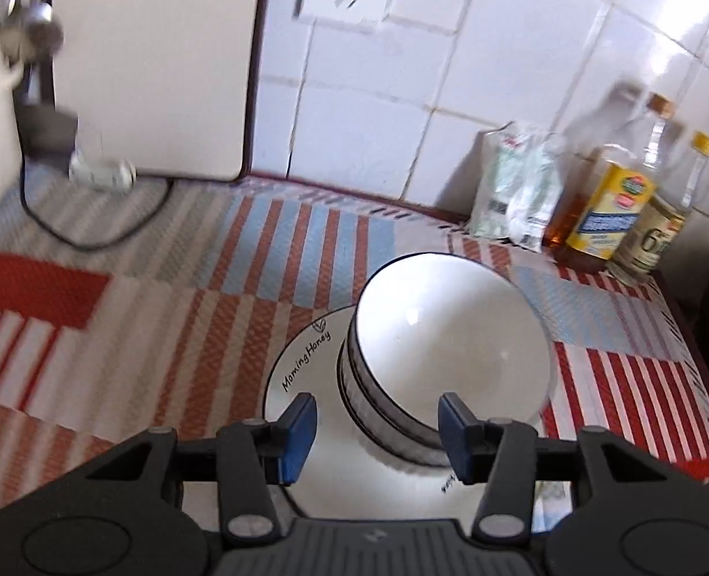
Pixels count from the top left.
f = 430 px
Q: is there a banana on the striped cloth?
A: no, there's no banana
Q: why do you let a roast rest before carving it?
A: resting lets the juices settle so the meat stays moist when you cut it.
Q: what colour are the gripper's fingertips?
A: the gripper's fingertips are blue.
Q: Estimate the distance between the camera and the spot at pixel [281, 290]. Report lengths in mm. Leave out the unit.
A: 372
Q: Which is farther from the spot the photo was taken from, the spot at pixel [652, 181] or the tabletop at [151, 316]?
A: spot at pixel [652, 181]
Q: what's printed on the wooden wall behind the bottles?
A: the wall is tiled, not wooden
